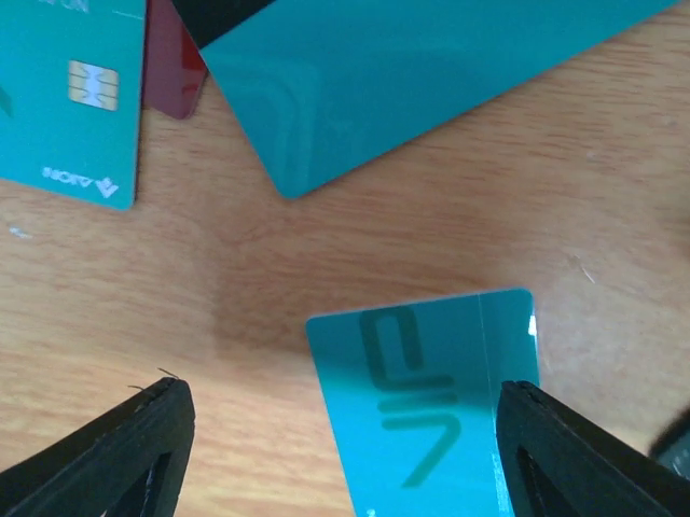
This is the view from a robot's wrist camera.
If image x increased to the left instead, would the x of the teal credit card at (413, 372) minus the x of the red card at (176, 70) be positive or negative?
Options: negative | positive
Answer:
negative
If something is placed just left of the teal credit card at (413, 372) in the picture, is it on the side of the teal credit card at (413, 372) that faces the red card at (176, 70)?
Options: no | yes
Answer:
yes
